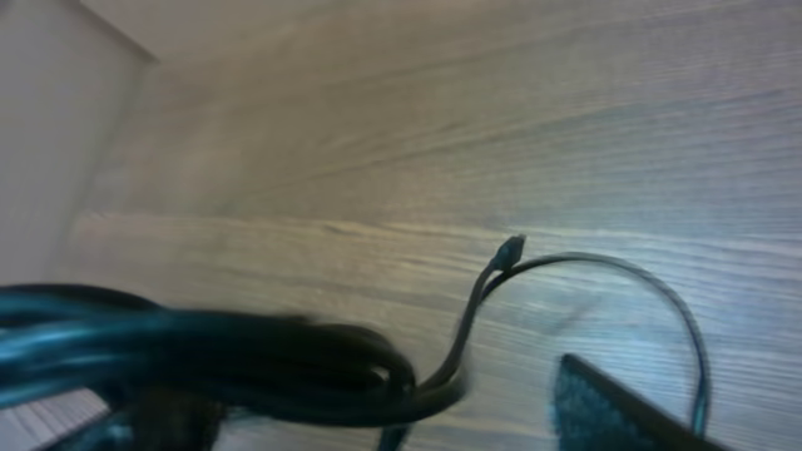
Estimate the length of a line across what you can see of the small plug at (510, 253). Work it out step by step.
Actual span ≈ 3.7 cm
Edges: (496, 268), (525, 238)
Span in pixels = √((525 - 496)² + (268 - 238)²) = 42 px
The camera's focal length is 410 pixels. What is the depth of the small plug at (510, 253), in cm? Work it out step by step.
Distance = focal length × actual span / span in pixels = 410 × 3.7 / 42 = 36.1 cm
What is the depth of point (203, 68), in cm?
80.8
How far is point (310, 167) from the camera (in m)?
0.54
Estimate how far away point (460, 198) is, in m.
0.41
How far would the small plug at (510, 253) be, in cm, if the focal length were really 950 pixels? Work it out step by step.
Distance = focal length × actual span / span in pixels = 950 × 3.7 / 42 = 83.7 cm
